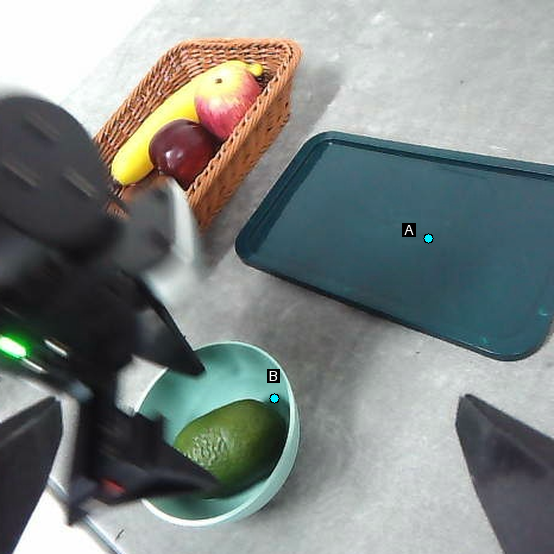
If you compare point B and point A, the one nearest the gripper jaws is point B.
